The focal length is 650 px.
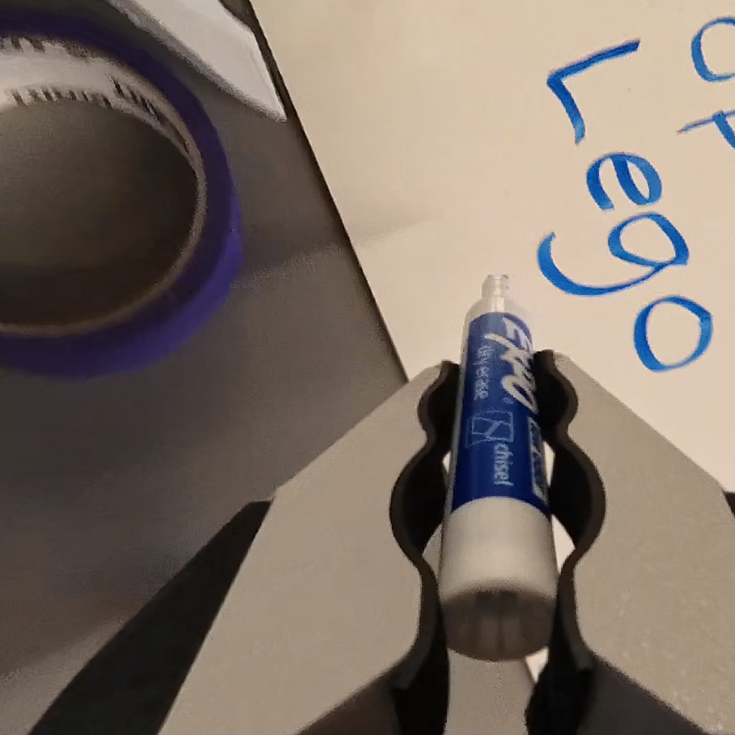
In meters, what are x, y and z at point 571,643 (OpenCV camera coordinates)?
(0.023, 0.031, 0.067)

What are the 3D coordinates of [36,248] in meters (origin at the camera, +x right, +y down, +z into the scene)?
(-0.092, -0.033, 0.224)

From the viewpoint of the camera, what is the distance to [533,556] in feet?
0.288

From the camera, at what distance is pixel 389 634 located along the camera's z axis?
0.239ft

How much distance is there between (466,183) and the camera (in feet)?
0.777

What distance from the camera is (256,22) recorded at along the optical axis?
0.796 ft

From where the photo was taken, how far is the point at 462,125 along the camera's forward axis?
240 mm

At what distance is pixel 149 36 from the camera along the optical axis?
0.239m

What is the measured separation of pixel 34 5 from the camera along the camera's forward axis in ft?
0.776

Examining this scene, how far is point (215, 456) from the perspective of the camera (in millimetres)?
216

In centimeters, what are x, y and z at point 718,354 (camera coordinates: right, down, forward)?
(13.8, -0.5, 23.2)

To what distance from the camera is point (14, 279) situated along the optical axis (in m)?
0.222
